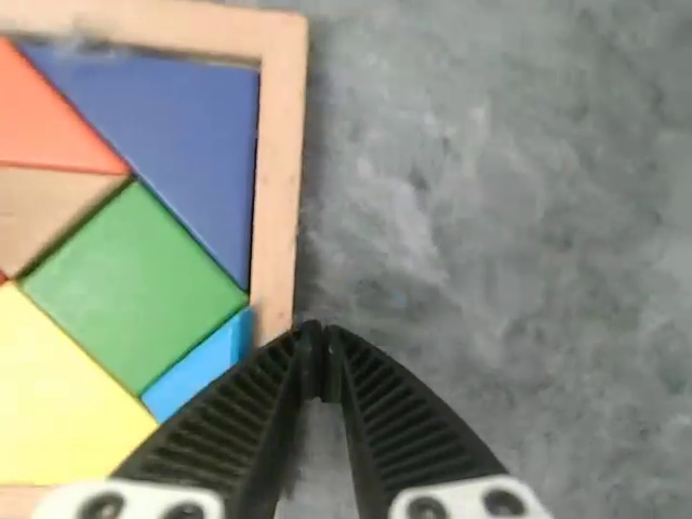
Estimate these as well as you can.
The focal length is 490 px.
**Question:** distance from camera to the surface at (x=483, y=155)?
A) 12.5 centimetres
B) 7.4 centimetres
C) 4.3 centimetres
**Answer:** A

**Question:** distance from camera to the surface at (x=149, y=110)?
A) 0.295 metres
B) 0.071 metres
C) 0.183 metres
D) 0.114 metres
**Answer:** D

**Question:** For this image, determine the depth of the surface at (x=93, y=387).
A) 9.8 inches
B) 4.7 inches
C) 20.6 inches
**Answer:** B

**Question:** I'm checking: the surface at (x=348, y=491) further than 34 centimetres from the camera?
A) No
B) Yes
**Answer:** A

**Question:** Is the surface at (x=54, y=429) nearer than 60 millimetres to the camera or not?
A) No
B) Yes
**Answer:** A

